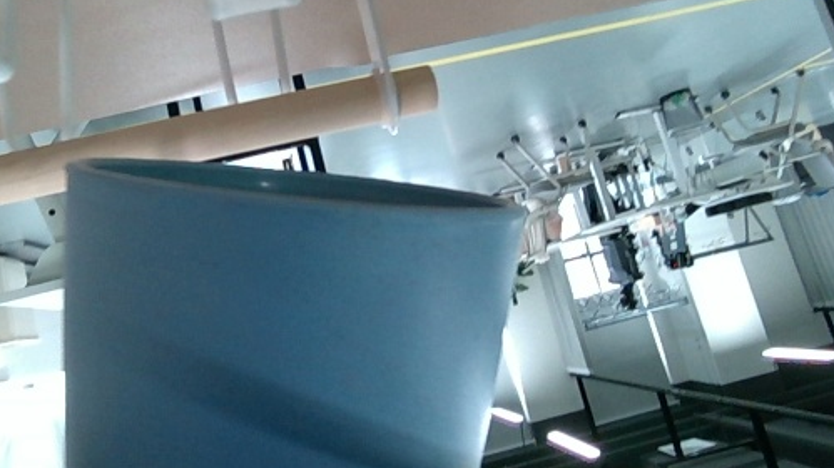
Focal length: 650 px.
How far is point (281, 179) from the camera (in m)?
0.125
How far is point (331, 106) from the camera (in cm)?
17.9
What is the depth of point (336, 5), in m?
0.475
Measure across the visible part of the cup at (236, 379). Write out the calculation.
Actual span: about 5.9 cm
Edge pixels: (67, 375), (493, 386)
Apparent span = sqrt((493 - 67)^2 + (386 - 375)^2) = 426 px
